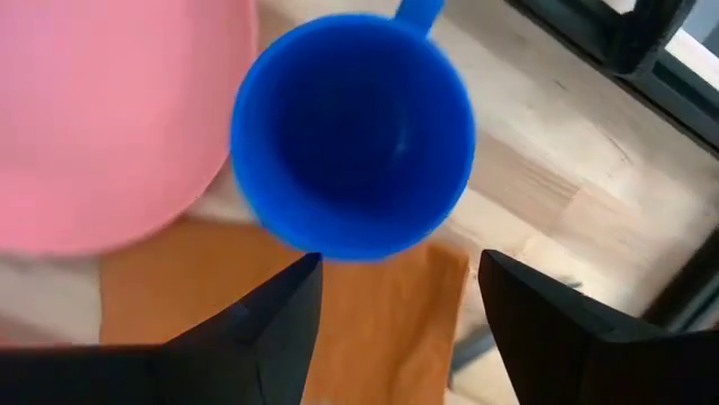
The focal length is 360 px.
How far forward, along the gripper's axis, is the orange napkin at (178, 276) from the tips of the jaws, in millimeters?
96 millimeters
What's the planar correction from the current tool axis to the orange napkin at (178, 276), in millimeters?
127 millimeters left, 65 millimeters down
